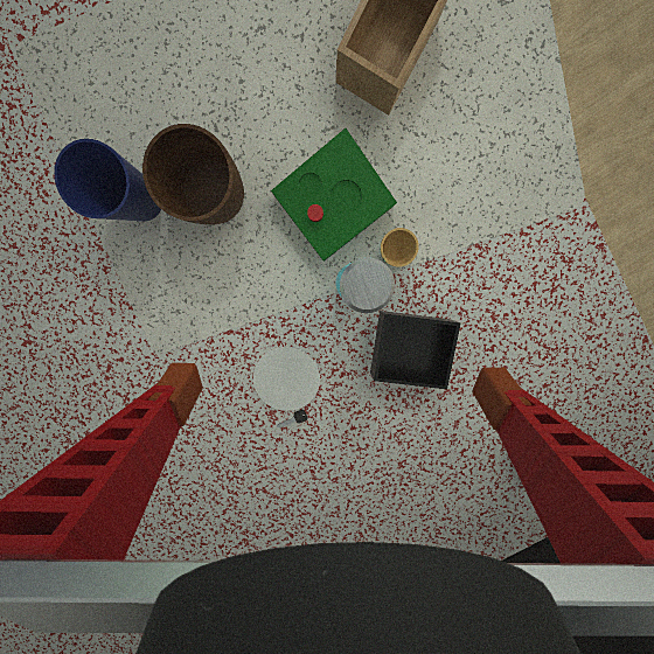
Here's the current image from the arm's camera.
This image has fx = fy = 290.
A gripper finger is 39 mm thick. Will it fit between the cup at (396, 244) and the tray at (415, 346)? yep
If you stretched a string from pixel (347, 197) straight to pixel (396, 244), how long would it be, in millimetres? 89 mm
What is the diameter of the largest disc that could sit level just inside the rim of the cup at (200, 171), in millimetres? 90 mm
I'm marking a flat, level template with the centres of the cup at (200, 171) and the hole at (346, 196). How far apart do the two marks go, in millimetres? 175 mm
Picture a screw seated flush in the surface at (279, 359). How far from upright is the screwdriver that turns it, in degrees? 0°
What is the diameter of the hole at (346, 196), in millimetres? 40 mm
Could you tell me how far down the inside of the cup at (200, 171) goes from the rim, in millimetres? 68 mm
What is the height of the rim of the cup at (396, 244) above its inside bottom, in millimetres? 31 mm
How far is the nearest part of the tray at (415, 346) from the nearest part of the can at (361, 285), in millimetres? 27 mm
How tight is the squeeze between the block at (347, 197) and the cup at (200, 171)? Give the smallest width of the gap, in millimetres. 35 mm
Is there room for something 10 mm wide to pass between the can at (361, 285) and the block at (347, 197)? yep
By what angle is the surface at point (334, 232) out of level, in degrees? 0°
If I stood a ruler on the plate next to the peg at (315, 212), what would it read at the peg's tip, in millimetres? 10 mm
